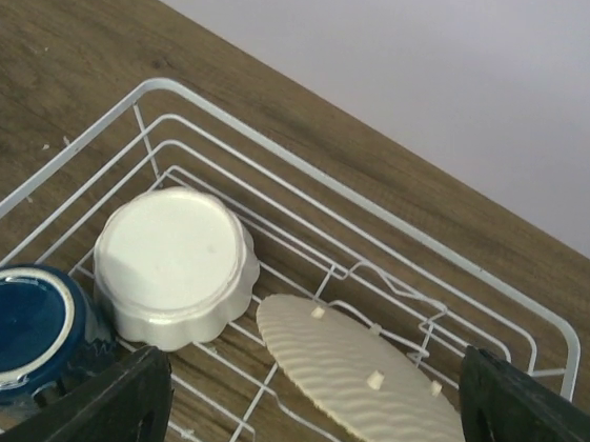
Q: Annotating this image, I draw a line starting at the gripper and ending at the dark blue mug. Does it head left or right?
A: Left.
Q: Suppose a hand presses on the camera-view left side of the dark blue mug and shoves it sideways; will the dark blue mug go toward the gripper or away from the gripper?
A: Toward the gripper.
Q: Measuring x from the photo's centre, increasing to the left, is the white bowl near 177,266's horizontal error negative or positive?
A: Positive.
